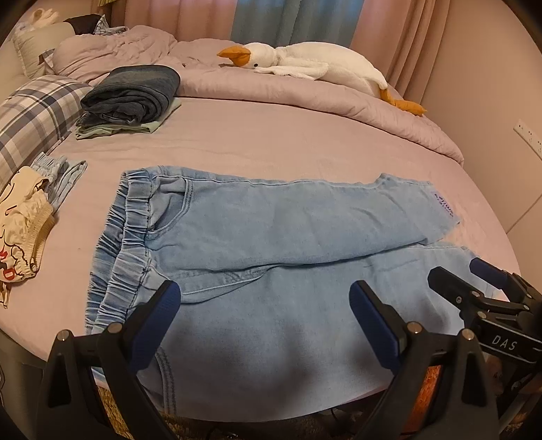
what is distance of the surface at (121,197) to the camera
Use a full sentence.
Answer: Measured from the camera, the surface at (121,197) is 7.5 inches away.
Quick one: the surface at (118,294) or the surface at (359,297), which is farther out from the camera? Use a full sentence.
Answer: Of the surface at (359,297) and the surface at (118,294), the more distant from the viewpoint is the surface at (118,294).
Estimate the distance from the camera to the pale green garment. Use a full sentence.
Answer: The pale green garment appears at a camera distance of 14.4 inches.
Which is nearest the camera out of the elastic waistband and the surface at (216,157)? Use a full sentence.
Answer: Of the elastic waistband and the surface at (216,157), the shallower in depth is the elastic waistband.
